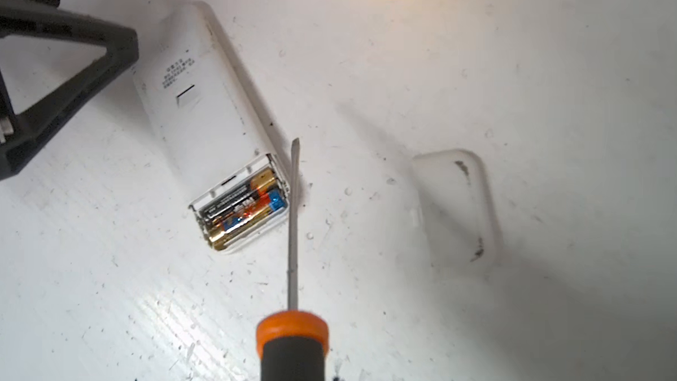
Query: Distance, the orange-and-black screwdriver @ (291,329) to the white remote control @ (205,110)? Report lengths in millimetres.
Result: Just about 141 millimetres.
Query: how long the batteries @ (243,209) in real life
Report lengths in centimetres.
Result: Best guess, 4.5 centimetres.
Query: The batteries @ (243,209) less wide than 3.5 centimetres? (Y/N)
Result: Y
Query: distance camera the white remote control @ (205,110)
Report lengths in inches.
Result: Maybe 8.0 inches.
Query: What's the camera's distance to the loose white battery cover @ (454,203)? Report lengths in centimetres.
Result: 17.2 centimetres or so.
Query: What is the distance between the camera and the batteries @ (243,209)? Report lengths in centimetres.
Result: Looks like 19.3 centimetres.
